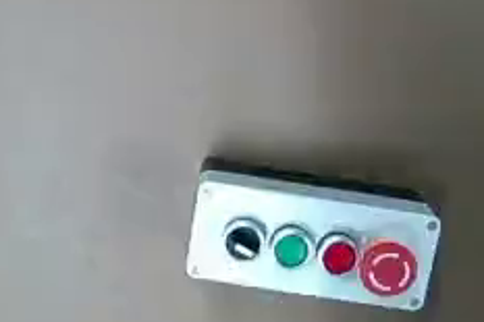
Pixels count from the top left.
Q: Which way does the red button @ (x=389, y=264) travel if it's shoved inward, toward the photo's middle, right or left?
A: left
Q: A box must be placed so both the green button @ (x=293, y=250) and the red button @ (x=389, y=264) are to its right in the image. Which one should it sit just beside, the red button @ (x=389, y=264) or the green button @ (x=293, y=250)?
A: the green button
